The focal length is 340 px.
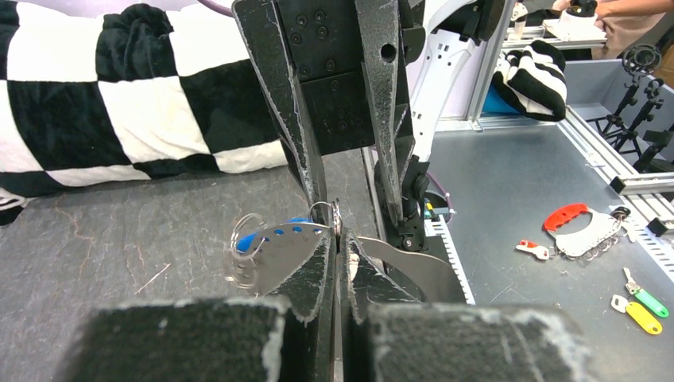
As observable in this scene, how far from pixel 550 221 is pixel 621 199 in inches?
7.25

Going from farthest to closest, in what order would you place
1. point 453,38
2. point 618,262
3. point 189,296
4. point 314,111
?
point 618,262, point 189,296, point 453,38, point 314,111

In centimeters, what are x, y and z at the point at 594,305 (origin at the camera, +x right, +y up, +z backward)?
(39.3, -17.7, -53.0)

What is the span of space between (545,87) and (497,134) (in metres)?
0.144

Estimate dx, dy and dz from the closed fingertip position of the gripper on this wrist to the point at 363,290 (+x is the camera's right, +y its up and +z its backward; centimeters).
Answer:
(0.7, -0.5, 6.5)

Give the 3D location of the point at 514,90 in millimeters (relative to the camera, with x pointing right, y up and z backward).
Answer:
(413, 244, -819)

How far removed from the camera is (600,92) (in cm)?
121.3

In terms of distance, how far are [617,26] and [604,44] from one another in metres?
0.117

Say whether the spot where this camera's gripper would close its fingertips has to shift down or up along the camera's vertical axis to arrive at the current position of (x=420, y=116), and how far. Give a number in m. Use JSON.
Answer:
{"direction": "up", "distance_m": 0.136}

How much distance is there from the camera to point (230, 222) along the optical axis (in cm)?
65.9

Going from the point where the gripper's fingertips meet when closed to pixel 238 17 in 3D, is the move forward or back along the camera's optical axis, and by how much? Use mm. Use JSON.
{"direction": "forward", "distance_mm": 20}

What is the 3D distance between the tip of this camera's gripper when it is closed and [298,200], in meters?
0.556

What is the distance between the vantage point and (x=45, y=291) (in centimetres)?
55.7

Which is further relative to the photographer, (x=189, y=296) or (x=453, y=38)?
(x=189, y=296)

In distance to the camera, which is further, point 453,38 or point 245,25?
point 453,38

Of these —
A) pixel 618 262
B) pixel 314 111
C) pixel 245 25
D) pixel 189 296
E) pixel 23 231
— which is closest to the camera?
pixel 245 25

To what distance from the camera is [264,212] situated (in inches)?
26.60

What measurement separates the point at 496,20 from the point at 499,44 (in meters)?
0.293

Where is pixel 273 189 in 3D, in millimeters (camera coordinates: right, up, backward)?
(-145, 6, -721)

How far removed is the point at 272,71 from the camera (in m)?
0.173

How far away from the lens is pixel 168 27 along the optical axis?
0.593m

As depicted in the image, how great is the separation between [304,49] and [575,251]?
2.022 ft

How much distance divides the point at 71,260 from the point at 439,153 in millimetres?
756

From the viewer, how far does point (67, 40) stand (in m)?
0.579

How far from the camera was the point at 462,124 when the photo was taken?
874 millimetres

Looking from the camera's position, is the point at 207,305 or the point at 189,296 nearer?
the point at 207,305

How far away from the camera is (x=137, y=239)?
0.631 meters
